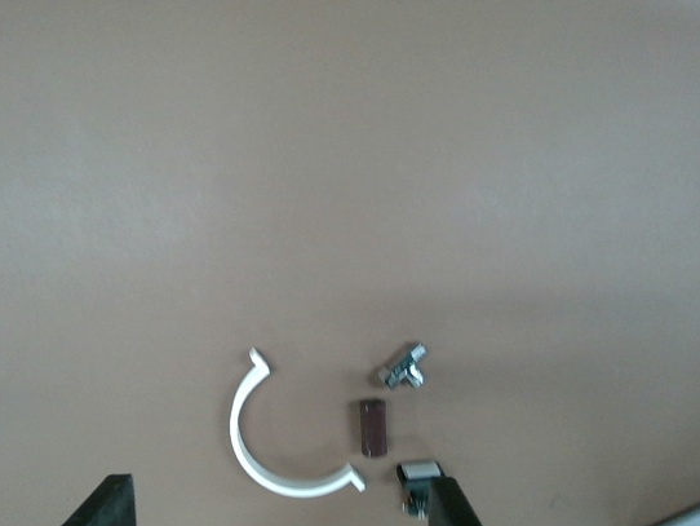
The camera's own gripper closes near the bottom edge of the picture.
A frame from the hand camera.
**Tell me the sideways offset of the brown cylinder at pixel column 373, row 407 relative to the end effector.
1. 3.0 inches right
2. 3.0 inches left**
1. 3.0 inches right

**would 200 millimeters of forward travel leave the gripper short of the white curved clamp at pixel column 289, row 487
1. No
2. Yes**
2. Yes

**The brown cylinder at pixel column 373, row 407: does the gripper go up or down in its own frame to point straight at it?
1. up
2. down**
2. down

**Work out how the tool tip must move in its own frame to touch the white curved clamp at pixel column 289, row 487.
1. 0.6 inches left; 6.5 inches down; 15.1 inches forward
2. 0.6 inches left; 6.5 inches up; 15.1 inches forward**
1. 0.6 inches left; 6.5 inches down; 15.1 inches forward

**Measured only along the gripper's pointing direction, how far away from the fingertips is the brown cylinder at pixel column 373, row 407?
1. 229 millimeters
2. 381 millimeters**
2. 381 millimeters

